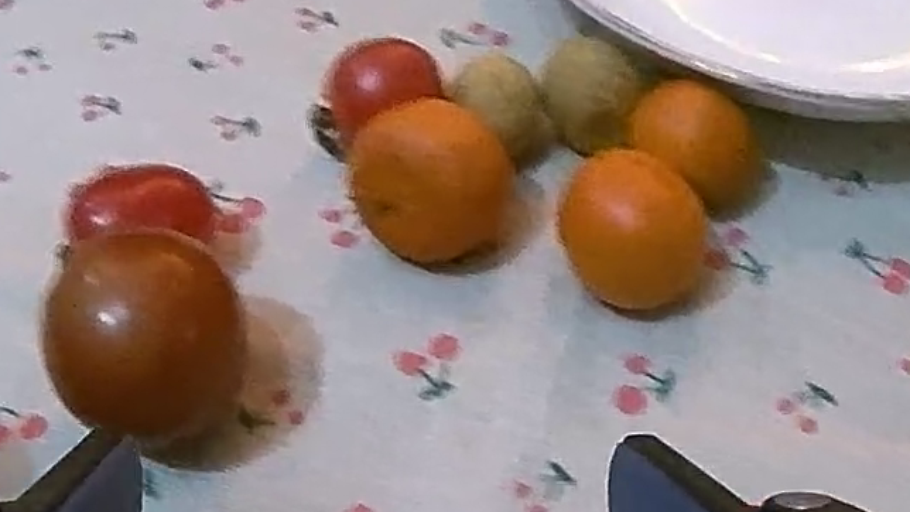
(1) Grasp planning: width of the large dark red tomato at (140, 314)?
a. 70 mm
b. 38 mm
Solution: b.
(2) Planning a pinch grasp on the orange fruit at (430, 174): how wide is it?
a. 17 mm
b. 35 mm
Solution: b.
